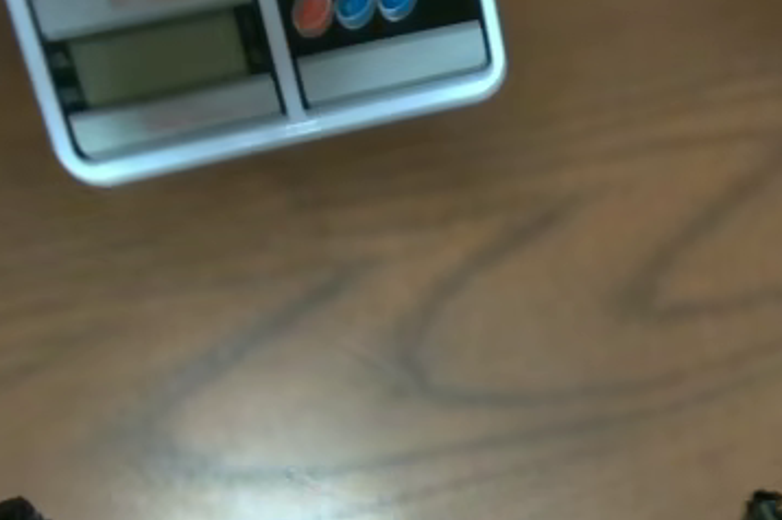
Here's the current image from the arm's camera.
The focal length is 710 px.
To get the blue button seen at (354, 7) over to the display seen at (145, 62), would it have to go right or left in the image?

Left.

Going from the white scale seen at (239, 29) to the display seen at (145, 62), what are the camera-frame left/right, up/down and forward/back distances? Report lengths in centimeters.

Left by 2.8 cm, down by 1.2 cm and back by 0.4 cm.

Is the display less than 4 cm in width? Write 1 for yes and 0 for no.

1

